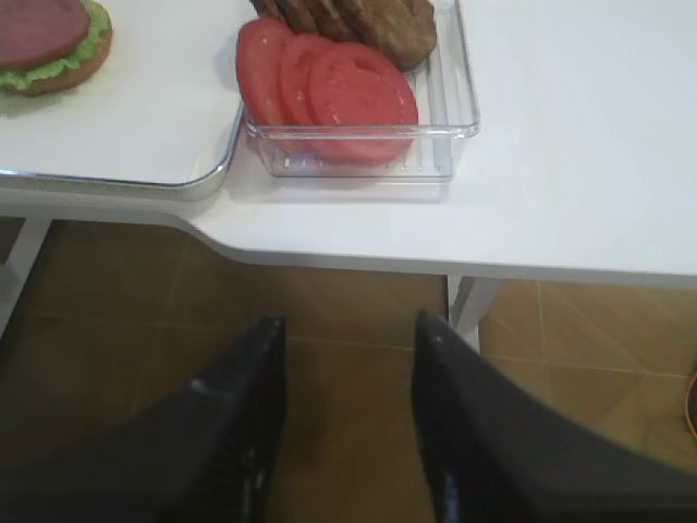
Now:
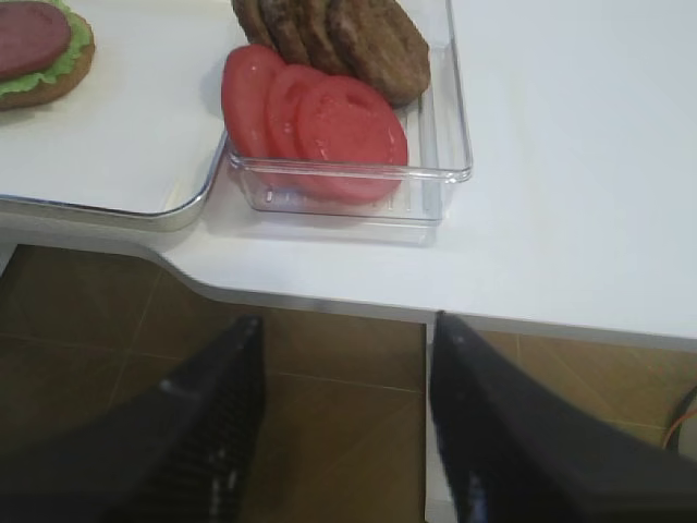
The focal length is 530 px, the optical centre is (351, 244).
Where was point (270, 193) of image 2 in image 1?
[287, 159]
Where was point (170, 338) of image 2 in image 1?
[199, 312]
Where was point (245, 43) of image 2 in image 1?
[255, 16]
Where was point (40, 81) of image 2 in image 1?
[65, 66]
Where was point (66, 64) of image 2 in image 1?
[88, 49]
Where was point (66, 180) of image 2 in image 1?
[97, 158]
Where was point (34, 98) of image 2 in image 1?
[60, 83]
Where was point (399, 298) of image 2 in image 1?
[414, 251]
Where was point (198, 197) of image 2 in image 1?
[220, 167]
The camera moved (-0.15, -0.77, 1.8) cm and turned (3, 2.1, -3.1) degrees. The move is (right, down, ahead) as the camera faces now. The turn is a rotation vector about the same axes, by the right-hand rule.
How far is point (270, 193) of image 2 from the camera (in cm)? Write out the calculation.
In image 1: (287, 159)
Lens distortion: small
With the camera's turn undone = (287, 159) rotated by (-3, -2.1, 3.1) degrees = (272, 183)
Shift in y = 183 - 193 = -10 px
Pixels from centre = 183 - 244 = -61 px
Depth = (focal length * move down - pixels from centre * move ahead) / shift = (530 * (-0.77) - (-61) * 1.8) / (-10) = (-408.1 - (-109.8)) / (-10) = -298.3 / (-10) = 29.8 cm
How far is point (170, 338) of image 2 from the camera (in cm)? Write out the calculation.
In image 1: (199, 312)
Lens distortion: small
With the camera's turn undone = (199, 312) rotated by (-3, -2.1, 3.1) degrees = (172, 332)
Shift in y = 332 - 338 = -6 px, too small to triangulate
Depth by eye: about 117.8 cm
